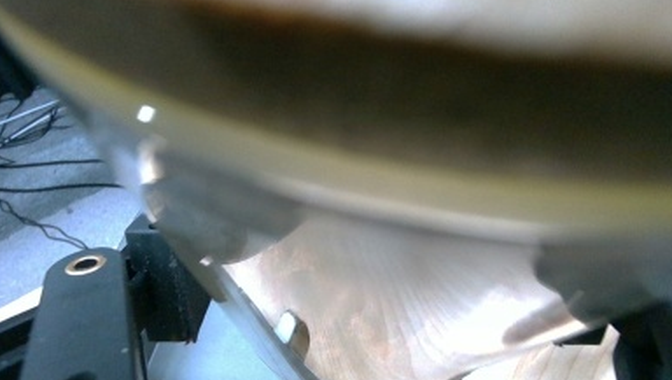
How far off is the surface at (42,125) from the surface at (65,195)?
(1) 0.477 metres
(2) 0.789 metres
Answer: (1)
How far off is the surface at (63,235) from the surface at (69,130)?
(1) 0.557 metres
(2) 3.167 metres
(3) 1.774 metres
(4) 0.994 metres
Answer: (1)
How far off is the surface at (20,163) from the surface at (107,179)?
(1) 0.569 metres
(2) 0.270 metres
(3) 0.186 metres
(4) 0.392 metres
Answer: (4)
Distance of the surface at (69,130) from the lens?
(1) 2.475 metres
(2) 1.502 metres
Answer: (2)
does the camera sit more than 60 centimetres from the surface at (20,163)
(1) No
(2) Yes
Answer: (2)
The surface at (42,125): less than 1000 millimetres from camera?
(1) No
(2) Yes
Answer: (1)
